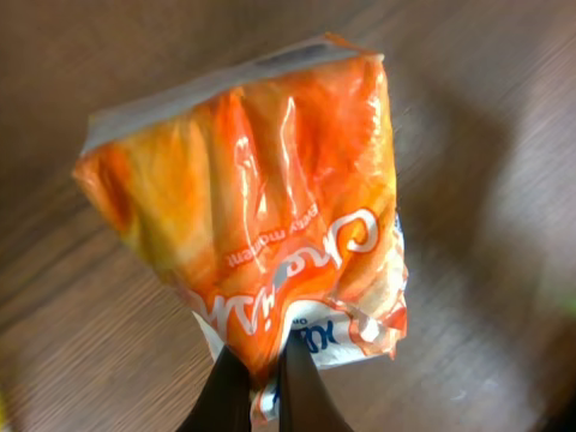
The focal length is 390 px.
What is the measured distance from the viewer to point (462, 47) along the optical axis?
208 mm

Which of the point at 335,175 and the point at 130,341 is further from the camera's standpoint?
the point at 130,341

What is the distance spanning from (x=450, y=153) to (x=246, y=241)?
179 millimetres

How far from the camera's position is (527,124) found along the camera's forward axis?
236 millimetres

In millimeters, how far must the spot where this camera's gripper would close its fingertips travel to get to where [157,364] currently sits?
104

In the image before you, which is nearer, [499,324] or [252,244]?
[252,244]

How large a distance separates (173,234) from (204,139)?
18 mm

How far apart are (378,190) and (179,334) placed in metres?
0.132

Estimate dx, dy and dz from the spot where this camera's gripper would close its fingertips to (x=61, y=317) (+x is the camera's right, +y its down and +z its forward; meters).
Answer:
(-0.089, 0.008, 0.062)

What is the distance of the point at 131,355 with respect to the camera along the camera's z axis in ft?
0.562

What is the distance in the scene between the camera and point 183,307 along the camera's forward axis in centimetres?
17.7

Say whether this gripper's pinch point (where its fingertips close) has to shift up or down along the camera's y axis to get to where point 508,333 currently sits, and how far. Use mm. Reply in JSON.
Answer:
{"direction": "down", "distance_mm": 44}

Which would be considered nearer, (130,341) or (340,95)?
(340,95)

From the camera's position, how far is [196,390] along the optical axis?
7.35 inches

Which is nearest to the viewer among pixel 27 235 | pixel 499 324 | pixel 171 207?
pixel 171 207

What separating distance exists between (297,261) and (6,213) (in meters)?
0.127

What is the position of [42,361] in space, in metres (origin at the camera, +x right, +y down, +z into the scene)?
(-0.103, 0.061, 0.157)

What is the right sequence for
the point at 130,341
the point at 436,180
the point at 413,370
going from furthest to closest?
the point at 413,370, the point at 436,180, the point at 130,341

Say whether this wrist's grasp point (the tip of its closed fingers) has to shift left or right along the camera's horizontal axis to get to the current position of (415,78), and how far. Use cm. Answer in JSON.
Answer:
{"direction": "right", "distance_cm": 7.0}

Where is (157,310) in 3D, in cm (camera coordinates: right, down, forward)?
(-5.9, 4.2, 17.2)

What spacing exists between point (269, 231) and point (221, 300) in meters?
0.016

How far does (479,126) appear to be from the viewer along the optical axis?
0.222 m

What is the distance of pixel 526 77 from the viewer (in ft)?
0.749

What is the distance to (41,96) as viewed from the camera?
14.0cm

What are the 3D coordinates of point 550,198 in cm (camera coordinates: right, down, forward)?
(16.7, -1.1, 25.5)

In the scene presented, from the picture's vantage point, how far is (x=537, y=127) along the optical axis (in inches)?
9.43

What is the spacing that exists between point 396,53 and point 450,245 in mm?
112
